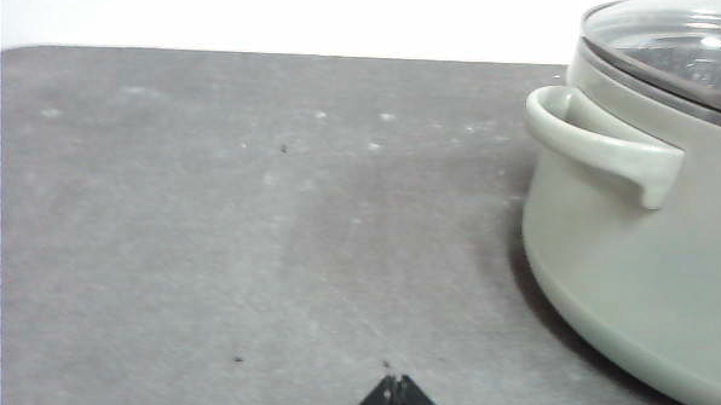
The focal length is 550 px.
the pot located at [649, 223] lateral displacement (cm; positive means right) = 10.1
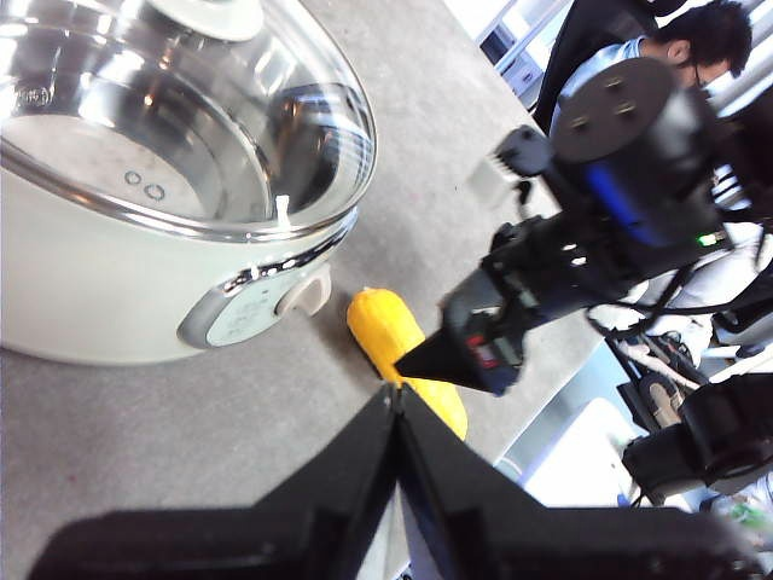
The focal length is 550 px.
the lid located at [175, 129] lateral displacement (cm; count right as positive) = -15.1
